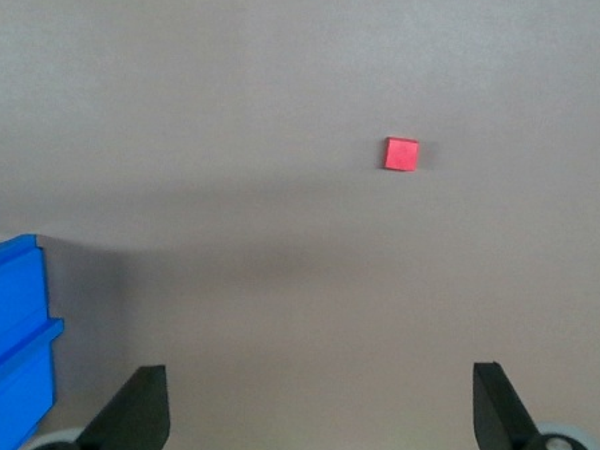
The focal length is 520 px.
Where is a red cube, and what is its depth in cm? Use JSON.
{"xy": [401, 150], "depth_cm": 61.9}
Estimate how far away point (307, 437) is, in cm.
71.2
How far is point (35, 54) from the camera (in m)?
0.63
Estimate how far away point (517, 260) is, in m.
0.66
